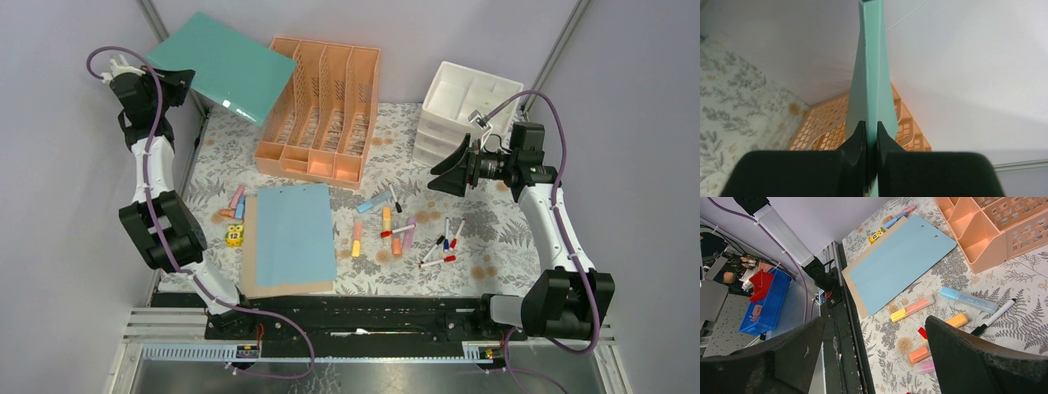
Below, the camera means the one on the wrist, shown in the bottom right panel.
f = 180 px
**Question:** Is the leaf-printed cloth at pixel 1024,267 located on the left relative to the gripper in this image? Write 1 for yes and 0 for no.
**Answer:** 0

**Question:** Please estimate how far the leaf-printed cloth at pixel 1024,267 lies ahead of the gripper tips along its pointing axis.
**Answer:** That'd be 190 millimetres.

